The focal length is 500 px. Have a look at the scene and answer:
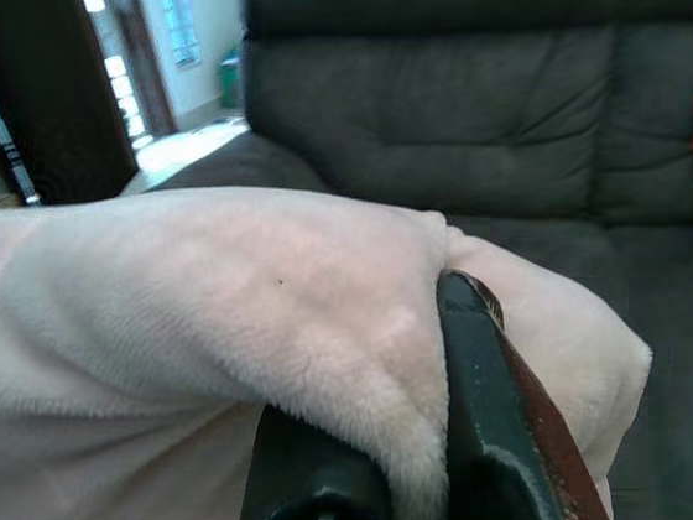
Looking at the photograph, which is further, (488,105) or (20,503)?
(488,105)

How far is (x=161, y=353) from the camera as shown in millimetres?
63

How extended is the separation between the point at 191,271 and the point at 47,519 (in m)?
0.067

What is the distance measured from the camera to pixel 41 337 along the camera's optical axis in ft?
0.252

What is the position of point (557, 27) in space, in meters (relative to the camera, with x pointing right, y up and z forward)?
(0.352, 0.388, 0.815)

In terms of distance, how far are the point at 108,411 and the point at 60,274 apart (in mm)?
22

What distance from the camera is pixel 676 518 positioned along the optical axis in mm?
463

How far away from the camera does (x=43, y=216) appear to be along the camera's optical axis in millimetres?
90

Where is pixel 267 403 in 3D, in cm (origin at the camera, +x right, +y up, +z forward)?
(-0.9, -1.7, 5.9)

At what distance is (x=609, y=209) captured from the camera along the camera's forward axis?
84.2cm

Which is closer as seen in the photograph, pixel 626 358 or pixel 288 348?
pixel 288 348

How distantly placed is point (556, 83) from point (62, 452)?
0.898 m

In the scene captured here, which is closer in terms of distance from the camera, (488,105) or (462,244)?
(462,244)

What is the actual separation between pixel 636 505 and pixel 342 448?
0.544 m

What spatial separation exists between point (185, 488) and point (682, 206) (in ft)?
3.029

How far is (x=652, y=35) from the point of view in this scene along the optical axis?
0.798 meters

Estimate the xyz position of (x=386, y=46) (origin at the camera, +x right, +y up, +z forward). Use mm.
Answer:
(70, 375, 860)

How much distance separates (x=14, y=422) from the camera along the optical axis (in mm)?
81

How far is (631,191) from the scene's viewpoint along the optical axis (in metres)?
0.823

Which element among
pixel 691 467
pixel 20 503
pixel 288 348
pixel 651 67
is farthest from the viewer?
pixel 651 67

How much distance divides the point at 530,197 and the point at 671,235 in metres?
0.226

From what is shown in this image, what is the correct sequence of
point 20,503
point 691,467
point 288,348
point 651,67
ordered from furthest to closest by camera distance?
point 651,67
point 691,467
point 20,503
point 288,348

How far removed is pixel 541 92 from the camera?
0.824 meters
